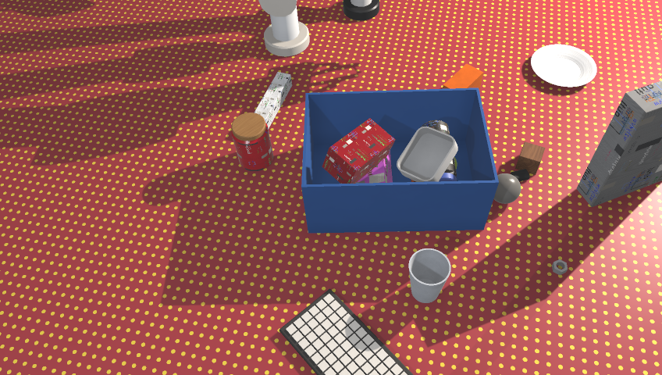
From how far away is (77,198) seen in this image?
4.314 ft

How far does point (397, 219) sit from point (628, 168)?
48.0 centimetres

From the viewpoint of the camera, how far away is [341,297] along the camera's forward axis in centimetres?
113.5

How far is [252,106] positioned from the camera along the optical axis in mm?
1469

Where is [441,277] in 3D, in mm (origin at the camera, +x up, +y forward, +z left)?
(-177, 1102, -217)

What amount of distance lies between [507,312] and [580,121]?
566 millimetres

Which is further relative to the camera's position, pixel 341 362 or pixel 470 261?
pixel 470 261

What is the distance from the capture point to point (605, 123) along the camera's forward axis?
137.9cm

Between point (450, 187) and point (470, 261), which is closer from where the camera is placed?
point (450, 187)

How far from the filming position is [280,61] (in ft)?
5.149

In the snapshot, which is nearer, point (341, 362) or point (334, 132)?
point (341, 362)

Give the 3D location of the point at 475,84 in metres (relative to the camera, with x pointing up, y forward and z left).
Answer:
(0.260, 1.423, -0.367)

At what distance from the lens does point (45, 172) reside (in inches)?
53.85

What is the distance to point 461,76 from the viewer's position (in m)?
1.411

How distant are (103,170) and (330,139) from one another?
0.556 m

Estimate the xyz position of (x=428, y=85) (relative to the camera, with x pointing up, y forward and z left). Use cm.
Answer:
(26.9, 148.5, -25.7)

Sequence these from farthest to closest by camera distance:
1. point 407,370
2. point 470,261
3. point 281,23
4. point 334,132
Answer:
point 281,23 > point 334,132 > point 470,261 > point 407,370

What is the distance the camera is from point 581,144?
1.341 metres

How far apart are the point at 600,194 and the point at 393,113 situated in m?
0.477

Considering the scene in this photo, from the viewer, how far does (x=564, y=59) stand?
151.4 centimetres

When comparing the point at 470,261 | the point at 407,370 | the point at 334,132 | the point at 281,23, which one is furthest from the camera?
the point at 281,23

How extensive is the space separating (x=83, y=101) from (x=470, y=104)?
101.2 centimetres

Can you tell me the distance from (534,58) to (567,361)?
2.688 feet
